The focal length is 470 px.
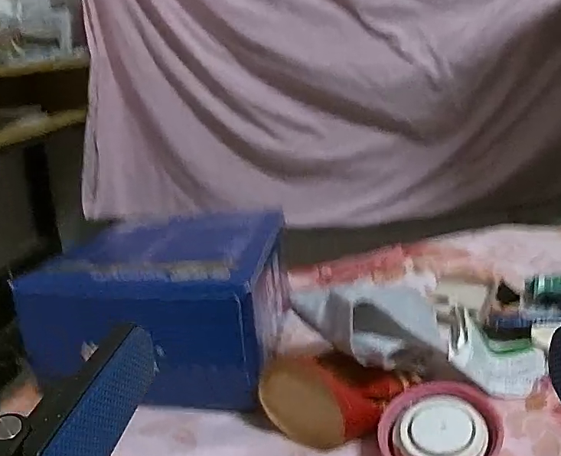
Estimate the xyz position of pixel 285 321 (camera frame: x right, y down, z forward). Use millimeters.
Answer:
(3, 69, 345)

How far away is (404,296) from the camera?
252mm

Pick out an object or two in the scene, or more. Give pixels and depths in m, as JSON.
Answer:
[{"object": "red can", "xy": [320, 399], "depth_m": 0.202}, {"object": "blue box", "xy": [161, 311], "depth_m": 0.228}]

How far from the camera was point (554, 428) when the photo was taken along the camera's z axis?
7.71 inches

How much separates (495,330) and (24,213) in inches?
55.96

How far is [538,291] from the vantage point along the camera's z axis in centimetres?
33.7

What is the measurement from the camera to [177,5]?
1049mm

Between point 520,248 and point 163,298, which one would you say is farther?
point 520,248

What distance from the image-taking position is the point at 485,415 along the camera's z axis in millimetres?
192

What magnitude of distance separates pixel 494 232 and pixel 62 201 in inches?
51.38

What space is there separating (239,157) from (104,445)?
1091 millimetres

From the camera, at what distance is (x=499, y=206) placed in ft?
3.76

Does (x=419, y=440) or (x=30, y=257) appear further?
(x=30, y=257)

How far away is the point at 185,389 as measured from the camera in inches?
9.36

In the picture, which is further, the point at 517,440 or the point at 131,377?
the point at 517,440

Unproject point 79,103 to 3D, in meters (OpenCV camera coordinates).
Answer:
(-0.523, -0.305, 1.102)

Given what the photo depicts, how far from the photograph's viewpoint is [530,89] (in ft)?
3.36

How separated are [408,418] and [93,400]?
0.15 metres
